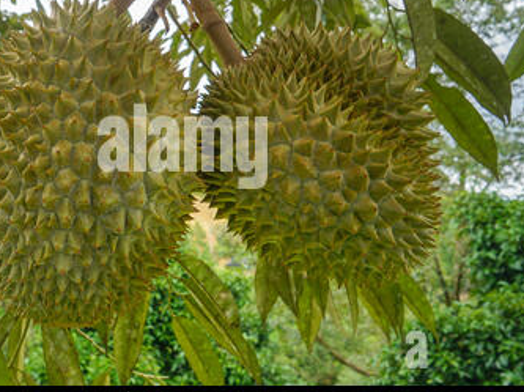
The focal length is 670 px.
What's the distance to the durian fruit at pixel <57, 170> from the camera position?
The depth is 52.2 centimeters.
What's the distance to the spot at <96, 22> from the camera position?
The depth is 56.7 centimeters.
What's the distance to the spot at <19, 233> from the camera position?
The depth is 52.9 centimeters.
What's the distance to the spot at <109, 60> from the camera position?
The depth is 55.5 centimeters.
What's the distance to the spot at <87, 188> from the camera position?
The depth is 52.2 centimeters.
